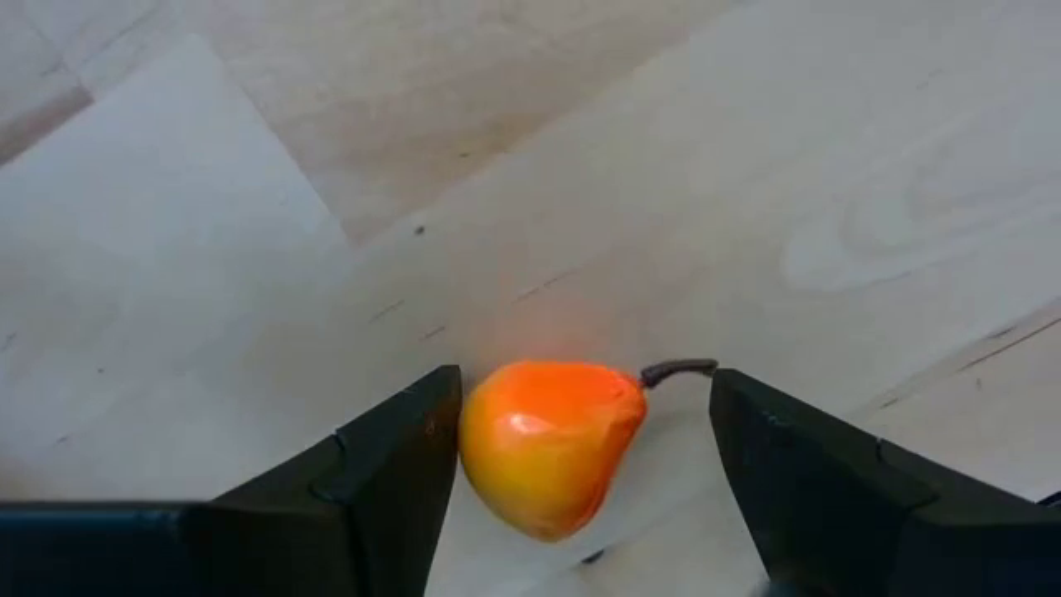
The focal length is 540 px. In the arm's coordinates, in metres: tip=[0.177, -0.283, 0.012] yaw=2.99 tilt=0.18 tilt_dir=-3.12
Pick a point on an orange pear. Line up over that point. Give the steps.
Orange pear: pixel (547, 446)
Where the gripper would land: (583, 395)
Offset right in the picture ≈ -0.011 m
Offset up in the picture ≈ 0.002 m
Picture right, in the arm's axes = (cos(yaw), sin(yaw)) = (cos(2.99), sin(2.99)) = (-0.989, 0.151)
Picture up, in the arm's axes = (-sin(yaw), cos(yaw)) = (-0.151, -0.989)
Move = offset right × picture right + offset up × picture up = -0.011 × (-0.989, 0.151) + 0.002 × (-0.151, -0.989) = (0.011, -0.004) m
Target = tip + move = (0.177, -0.283) + (0.011, -0.004) = (0.188, -0.287) m
Length of the move = √(0.011² + (-0.004)²) = 0.012 m
Lined up already (within 0.02 m)? 0.012 < 0.02, so yes
